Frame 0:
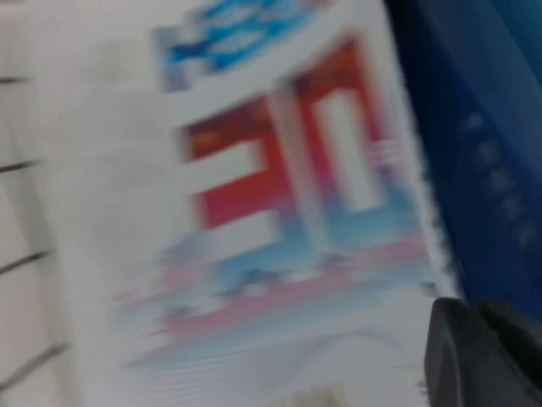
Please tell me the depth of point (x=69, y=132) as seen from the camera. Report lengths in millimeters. 269 millimeters
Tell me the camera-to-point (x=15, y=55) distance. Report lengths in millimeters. 262 millimeters
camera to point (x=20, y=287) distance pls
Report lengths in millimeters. 229 millimeters
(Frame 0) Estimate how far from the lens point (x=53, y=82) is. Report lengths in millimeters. 272 millimeters
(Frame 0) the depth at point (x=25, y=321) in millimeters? 226 millimeters
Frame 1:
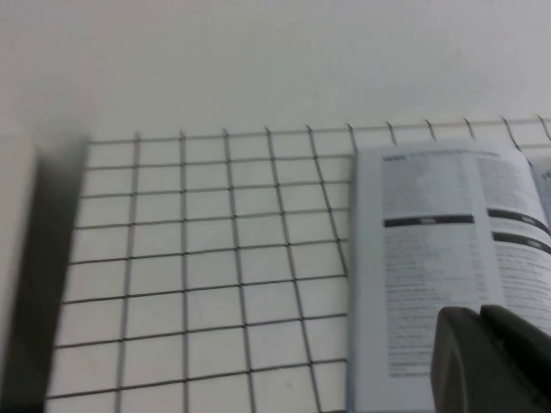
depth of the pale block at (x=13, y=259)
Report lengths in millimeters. 488 millimeters
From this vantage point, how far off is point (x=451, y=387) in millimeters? 99 millimeters
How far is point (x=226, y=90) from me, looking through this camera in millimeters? 569 millimeters
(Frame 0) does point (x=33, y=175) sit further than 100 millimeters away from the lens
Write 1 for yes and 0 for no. 1
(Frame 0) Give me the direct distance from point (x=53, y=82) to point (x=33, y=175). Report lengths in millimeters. 55 millimeters
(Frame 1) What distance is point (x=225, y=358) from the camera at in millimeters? 432 millimeters
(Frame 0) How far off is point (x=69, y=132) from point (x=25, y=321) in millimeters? 99 millimeters
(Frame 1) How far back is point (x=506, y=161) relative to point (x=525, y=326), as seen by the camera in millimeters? 519 millimeters
